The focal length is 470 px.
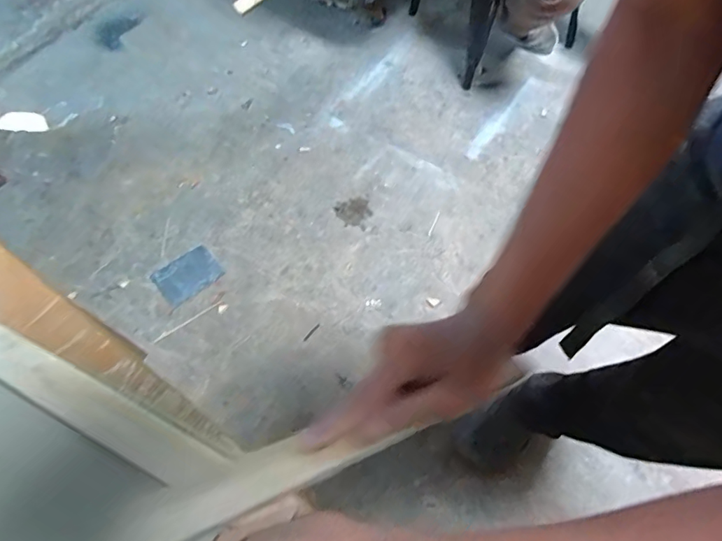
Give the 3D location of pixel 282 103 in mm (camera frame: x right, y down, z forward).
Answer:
(-250, -536, 1512)

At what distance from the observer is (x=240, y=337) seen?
1160 mm

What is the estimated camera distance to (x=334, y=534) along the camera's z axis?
0.236m

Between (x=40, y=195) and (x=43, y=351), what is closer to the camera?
(x=43, y=351)

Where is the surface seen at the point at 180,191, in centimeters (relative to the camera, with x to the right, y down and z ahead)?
(-51.7, -22.5, 135.2)

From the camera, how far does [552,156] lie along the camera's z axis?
331mm

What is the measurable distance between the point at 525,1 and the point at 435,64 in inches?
15.74

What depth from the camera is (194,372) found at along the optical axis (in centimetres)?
110.7

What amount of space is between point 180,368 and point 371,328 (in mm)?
464

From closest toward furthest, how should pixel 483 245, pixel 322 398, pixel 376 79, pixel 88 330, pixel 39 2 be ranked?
pixel 88 330
pixel 322 398
pixel 483 245
pixel 376 79
pixel 39 2

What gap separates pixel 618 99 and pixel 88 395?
0.381 meters

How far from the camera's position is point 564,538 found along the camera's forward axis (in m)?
0.172

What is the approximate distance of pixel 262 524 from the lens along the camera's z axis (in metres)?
0.254

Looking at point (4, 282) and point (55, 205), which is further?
point (55, 205)

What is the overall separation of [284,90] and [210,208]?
489 millimetres

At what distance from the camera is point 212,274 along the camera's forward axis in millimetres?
1237

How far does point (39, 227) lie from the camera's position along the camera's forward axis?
4.128ft

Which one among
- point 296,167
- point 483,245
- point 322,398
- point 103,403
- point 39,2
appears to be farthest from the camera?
point 39,2

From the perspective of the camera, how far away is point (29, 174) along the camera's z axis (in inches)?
53.57

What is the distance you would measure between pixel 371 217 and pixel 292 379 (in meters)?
0.487

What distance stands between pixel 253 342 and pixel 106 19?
137.8 cm

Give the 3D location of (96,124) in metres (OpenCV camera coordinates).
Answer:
(-0.809, -0.446, 1.444)

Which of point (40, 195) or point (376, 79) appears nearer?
point (40, 195)
